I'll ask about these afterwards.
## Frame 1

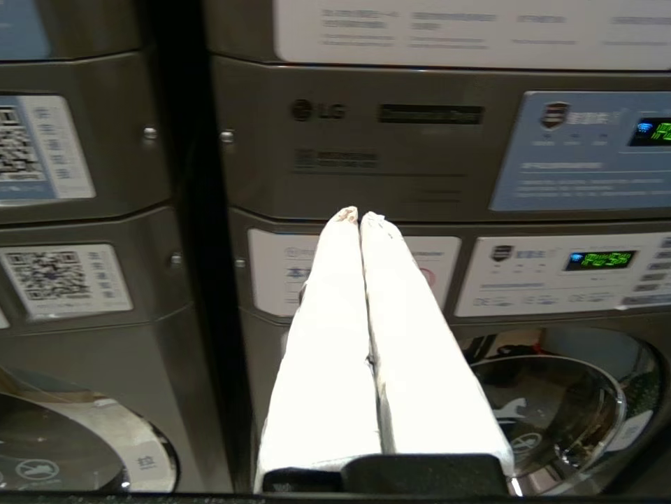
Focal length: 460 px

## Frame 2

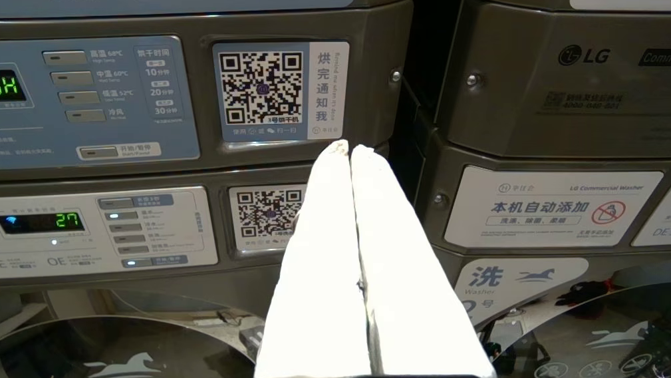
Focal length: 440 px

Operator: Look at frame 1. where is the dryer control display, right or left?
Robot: right
